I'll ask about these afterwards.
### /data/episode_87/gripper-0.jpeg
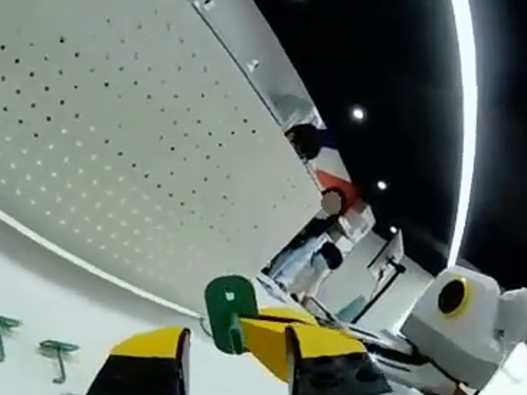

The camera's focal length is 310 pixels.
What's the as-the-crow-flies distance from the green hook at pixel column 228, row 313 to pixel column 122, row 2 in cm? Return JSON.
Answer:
{"value_cm": 33.3}
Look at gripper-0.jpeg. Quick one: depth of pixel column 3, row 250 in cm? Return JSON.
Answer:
{"value_cm": 25.7}
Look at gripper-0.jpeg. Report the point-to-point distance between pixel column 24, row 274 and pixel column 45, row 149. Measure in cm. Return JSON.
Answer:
{"value_cm": 15.2}
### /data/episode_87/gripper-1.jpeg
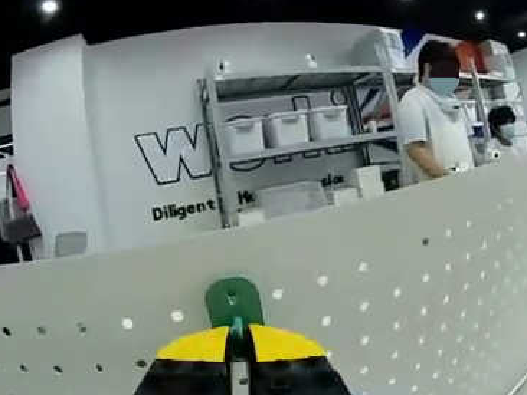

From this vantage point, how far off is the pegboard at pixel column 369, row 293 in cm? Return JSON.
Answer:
{"value_cm": 16.6}
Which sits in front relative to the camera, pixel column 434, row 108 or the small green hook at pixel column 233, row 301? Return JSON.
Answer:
{"value": "small green hook at pixel column 233, row 301"}
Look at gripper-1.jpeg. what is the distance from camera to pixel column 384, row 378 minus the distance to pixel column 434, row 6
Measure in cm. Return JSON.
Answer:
{"value_cm": -278.3}
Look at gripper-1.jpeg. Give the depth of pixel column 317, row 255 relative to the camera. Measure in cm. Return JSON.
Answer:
{"value_cm": 15.5}
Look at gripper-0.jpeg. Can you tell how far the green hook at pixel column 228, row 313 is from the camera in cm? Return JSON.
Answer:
{"value_cm": 14.1}
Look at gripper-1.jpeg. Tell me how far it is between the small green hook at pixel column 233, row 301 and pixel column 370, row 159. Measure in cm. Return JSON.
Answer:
{"value_cm": 301.6}
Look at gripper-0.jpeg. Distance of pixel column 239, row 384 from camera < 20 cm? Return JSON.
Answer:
{"value": false}
